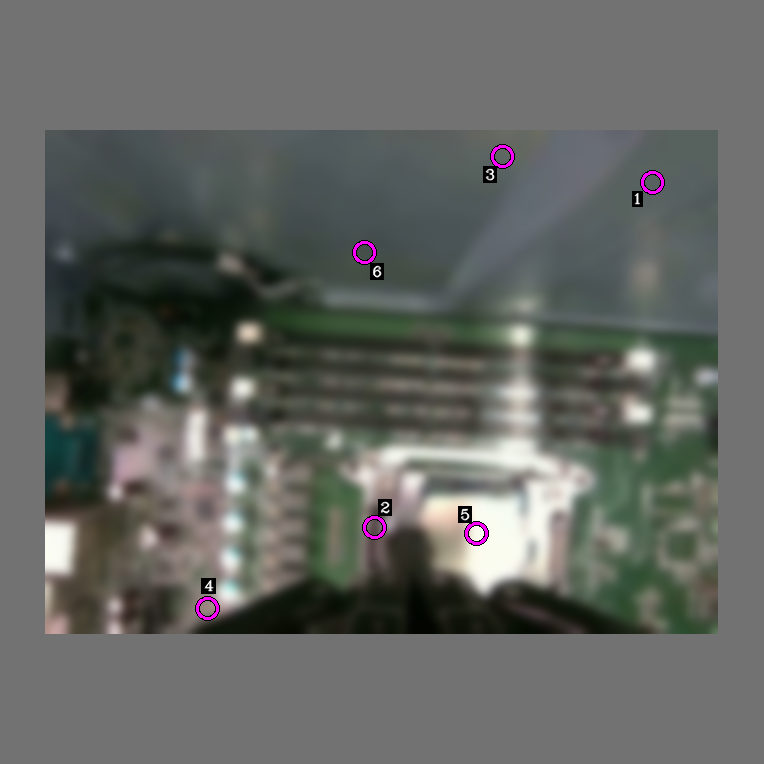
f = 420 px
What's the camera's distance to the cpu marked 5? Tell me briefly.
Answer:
Estimated at 16.2 cm.
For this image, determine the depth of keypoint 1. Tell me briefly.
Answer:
Maybe 6.7 cm.
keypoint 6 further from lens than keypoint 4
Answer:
no
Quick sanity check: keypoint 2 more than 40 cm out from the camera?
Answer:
no
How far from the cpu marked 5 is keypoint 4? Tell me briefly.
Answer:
Straight line: 11.1 cm.
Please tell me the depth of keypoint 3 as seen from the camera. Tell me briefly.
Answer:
Maybe 6.6 cm.
